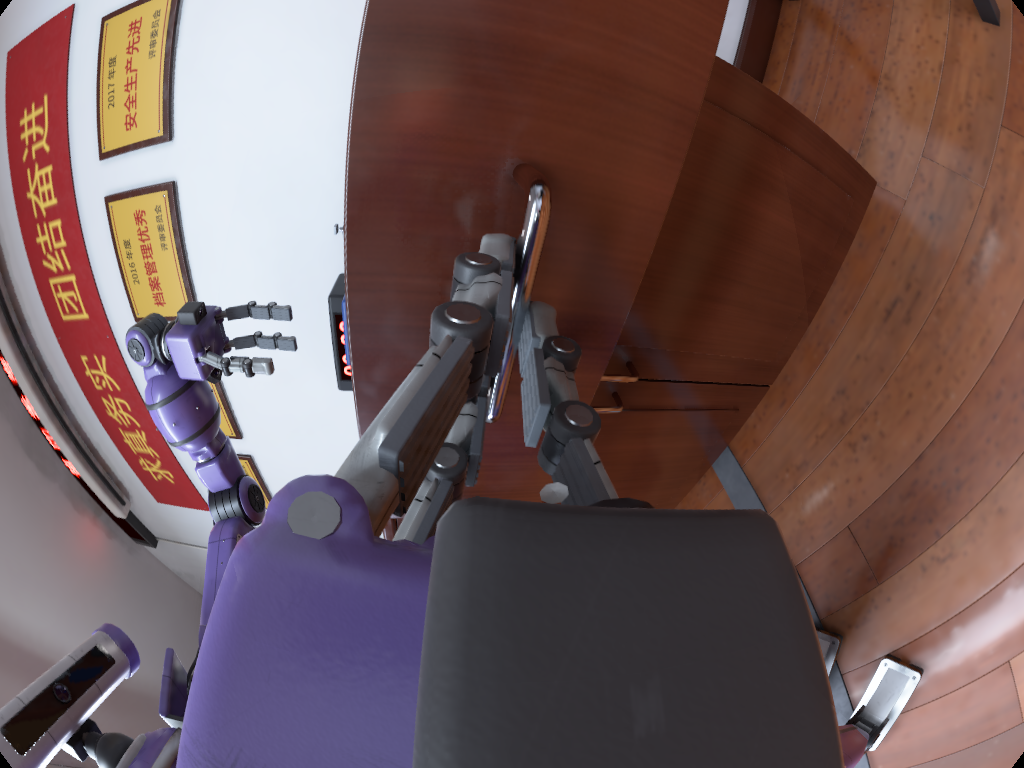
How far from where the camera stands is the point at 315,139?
611 mm

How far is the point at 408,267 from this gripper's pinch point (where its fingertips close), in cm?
6.4

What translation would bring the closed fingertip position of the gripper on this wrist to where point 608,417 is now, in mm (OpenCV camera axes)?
(157, 72, 448)

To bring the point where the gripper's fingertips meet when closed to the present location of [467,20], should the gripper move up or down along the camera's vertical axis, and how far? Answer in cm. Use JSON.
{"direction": "up", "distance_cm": 12.4}

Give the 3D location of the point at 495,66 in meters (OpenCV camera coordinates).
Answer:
(-0.007, -0.127, 0.115)

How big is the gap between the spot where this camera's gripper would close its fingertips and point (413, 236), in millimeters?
67

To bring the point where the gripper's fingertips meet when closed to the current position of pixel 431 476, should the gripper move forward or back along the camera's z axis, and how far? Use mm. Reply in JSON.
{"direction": "back", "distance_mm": 34}

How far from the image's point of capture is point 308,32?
44.5cm

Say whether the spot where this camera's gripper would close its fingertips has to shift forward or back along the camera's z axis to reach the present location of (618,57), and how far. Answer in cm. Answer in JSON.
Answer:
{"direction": "back", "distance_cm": 3.8}

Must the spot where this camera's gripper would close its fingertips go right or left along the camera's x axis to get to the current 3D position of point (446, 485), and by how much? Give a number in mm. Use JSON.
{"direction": "left", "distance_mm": 20}

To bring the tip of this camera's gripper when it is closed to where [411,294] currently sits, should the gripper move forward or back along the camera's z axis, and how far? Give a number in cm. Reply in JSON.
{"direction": "forward", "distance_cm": 2.7}

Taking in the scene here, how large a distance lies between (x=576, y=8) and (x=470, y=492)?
32.4 centimetres

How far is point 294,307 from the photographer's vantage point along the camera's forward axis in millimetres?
863

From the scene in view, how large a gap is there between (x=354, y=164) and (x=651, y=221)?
0.144 meters

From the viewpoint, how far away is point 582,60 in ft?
0.381

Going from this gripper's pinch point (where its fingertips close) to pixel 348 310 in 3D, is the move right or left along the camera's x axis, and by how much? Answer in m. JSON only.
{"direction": "left", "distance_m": 0.083}

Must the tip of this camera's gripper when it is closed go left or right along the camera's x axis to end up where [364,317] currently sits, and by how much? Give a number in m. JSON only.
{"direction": "left", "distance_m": 0.075}

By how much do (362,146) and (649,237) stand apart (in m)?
0.145

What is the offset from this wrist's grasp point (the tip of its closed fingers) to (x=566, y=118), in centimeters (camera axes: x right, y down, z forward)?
(2.4, -9.6, -1.9)

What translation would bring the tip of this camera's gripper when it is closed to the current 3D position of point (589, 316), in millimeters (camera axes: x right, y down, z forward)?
(44, -20, 54)
